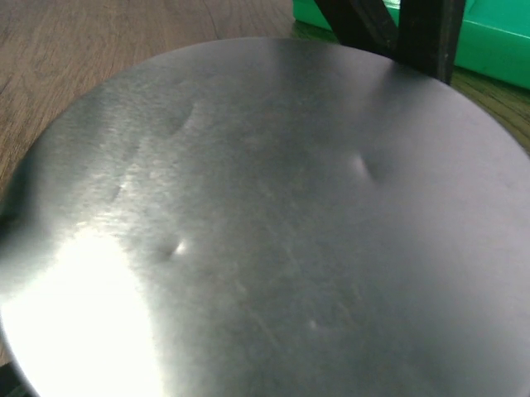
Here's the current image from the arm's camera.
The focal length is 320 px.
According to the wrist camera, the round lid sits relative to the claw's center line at 0.050 metres up.
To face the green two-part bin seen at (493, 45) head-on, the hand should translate 0.115 metres right and 0.073 metres up.
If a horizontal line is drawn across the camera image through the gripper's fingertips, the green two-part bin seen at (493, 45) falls above it.
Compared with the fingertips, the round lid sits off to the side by 0.002 metres left.
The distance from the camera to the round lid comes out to 0.046 metres.
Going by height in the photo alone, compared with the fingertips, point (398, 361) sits lower.
